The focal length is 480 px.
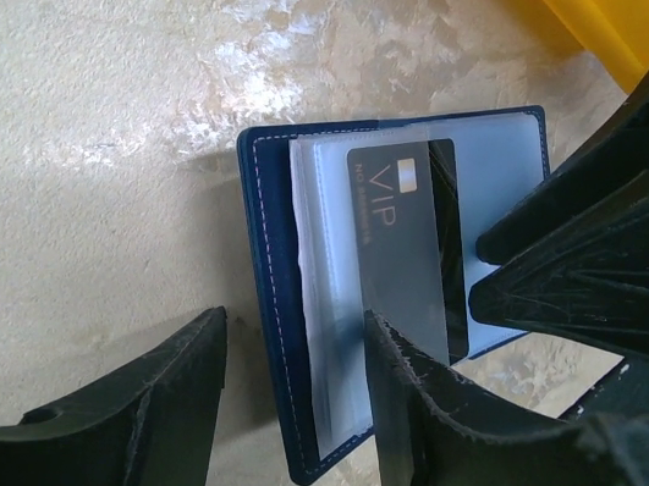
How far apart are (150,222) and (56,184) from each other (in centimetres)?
2.6

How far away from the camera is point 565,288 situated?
0.476ft

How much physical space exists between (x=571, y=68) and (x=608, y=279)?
138mm

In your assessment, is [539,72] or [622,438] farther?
[539,72]

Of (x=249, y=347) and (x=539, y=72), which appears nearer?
(x=249, y=347)

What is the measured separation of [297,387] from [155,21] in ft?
0.371

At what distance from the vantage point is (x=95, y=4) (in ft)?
0.422

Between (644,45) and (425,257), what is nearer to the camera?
(425,257)

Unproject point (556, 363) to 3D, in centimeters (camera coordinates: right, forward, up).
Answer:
(11.7, 24.0, -6.1)

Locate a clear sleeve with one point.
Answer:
(330,349)

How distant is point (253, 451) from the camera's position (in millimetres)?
161

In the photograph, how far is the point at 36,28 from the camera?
0.400 ft

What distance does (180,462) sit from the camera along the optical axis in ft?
0.316

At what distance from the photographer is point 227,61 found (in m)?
0.148

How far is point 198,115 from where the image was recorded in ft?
0.473

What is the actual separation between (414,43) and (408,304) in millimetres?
100

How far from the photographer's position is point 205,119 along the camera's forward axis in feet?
0.477

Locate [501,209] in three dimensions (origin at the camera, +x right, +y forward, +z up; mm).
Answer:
(73, 197, 14)
